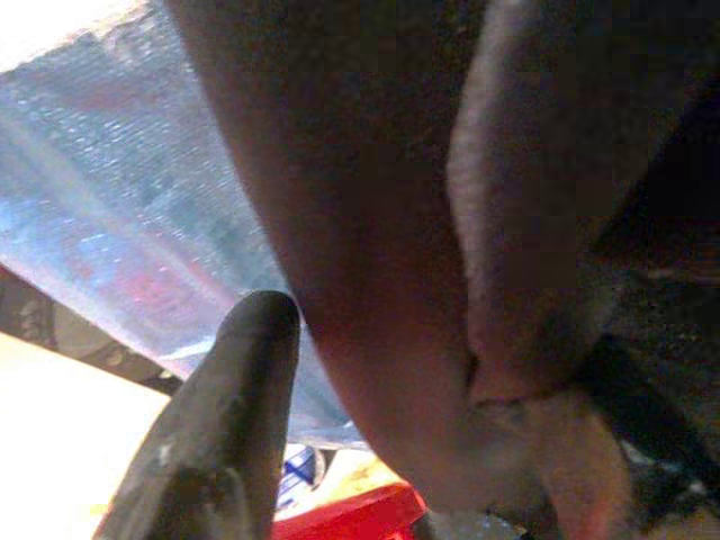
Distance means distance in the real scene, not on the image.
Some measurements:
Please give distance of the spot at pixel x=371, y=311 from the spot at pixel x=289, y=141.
3.3 centimeters.
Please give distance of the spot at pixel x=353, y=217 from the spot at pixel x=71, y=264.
25.8 centimeters.
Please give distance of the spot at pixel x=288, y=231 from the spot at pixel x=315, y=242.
0.5 centimeters.
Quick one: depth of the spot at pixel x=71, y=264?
25.8 centimeters.
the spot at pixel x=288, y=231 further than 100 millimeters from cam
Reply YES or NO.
NO.
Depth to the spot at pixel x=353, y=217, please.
6.5 centimeters.
